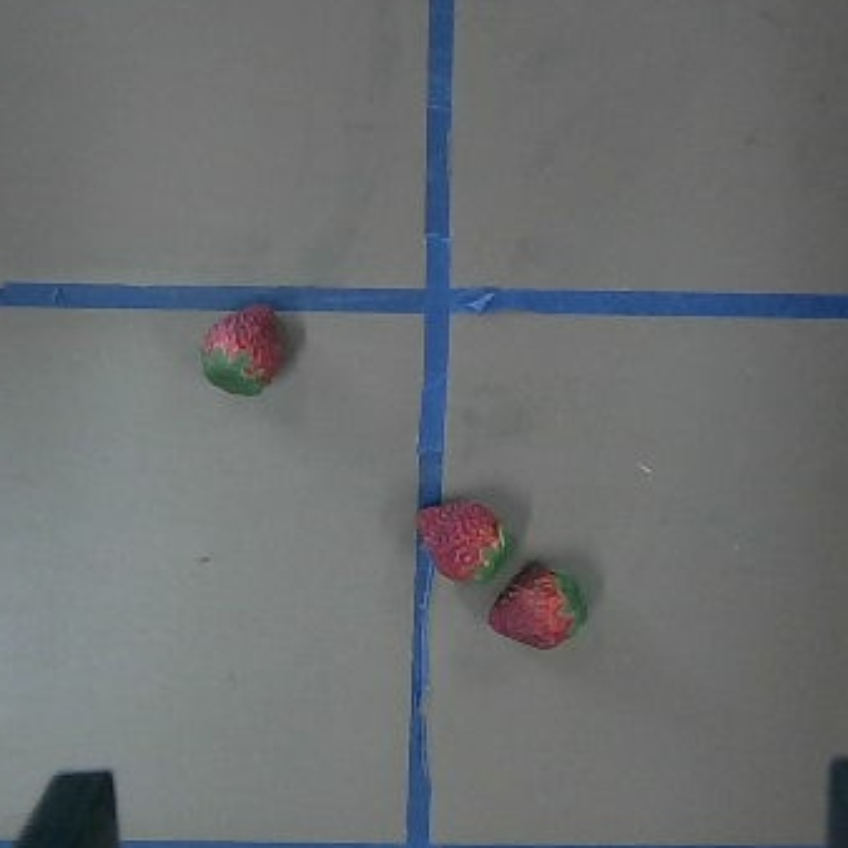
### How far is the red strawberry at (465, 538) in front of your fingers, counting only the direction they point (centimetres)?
29.2 cm

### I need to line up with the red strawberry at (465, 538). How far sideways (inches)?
0.8 in to the right

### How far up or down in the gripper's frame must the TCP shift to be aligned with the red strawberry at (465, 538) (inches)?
1.5 in down

